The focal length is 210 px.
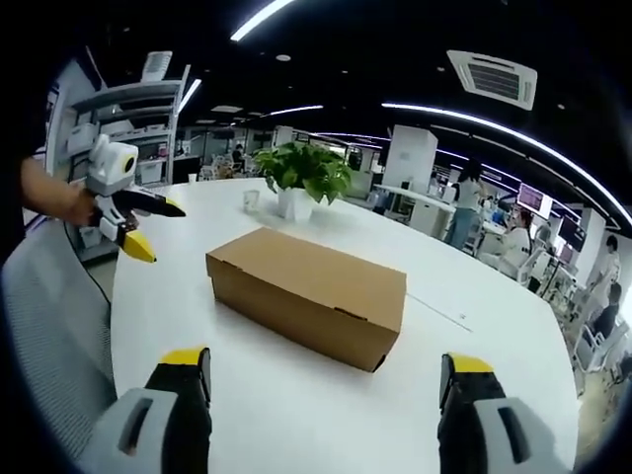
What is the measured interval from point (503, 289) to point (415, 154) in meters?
5.24

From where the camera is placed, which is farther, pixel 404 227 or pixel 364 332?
pixel 404 227

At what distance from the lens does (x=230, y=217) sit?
70.6cm

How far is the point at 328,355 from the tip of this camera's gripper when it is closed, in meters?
0.17

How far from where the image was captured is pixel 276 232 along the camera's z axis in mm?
404

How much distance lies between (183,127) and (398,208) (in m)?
6.63

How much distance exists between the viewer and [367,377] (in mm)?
245

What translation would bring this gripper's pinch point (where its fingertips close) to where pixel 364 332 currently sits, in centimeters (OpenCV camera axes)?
(3.5, 3.3, 10.0)

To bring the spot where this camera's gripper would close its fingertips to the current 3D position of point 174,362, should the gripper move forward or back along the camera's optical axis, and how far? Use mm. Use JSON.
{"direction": "back", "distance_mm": 55}

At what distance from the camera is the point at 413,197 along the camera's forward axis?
2937 mm

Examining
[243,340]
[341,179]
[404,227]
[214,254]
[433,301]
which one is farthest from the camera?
[404,227]

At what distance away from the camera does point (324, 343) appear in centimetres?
26.2

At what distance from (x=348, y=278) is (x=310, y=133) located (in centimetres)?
660.5

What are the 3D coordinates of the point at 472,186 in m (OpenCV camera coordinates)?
(1.712, -0.816, 1.877)

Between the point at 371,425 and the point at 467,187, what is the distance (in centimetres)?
257.1

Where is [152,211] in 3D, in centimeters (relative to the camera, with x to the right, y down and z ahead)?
(-28.1, -7.3, 24.7)

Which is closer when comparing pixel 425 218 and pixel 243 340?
pixel 243 340

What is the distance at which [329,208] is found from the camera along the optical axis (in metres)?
1.05

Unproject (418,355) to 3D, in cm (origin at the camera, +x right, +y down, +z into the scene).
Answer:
(15.2, 16.1, 28.8)

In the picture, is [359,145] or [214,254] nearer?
[214,254]

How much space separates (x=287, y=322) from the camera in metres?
0.27

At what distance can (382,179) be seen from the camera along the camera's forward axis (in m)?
5.18

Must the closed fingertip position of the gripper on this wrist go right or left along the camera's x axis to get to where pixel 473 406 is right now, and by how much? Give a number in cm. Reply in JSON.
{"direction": "right", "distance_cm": 4.3}

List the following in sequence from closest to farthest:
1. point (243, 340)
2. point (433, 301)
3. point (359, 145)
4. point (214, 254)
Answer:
point (243, 340)
point (214, 254)
point (433, 301)
point (359, 145)

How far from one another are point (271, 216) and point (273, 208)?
11.6 cm

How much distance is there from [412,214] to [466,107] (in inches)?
92.33

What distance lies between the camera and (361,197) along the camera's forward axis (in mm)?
3850
